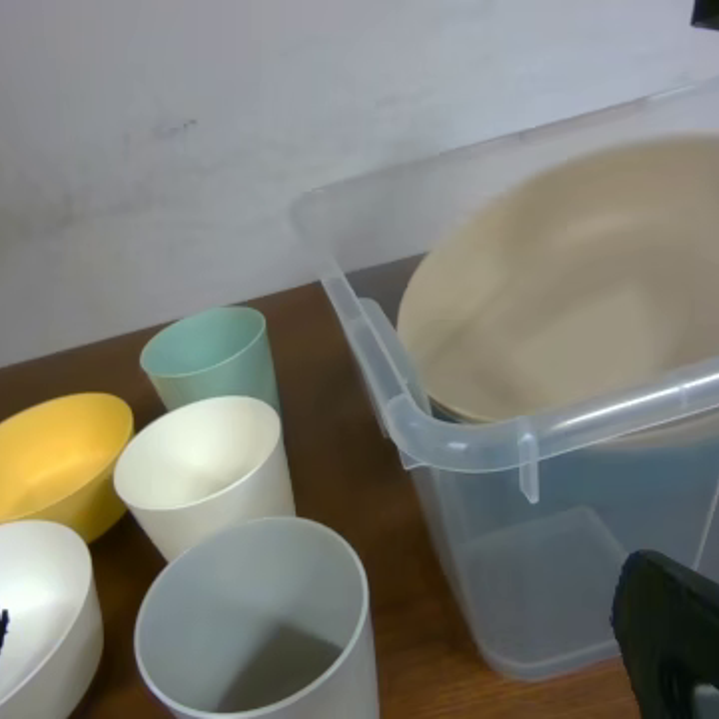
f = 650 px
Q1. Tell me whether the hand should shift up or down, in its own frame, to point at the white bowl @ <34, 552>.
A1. Down

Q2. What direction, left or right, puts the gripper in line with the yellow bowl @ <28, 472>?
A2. Left

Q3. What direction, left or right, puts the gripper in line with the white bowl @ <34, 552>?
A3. Left

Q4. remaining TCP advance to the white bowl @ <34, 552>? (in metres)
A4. 0.179 m

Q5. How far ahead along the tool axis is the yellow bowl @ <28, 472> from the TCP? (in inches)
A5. 11.1 in

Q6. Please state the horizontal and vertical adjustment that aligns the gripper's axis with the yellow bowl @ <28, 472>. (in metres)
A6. Left by 0.190 m / down by 0.183 m

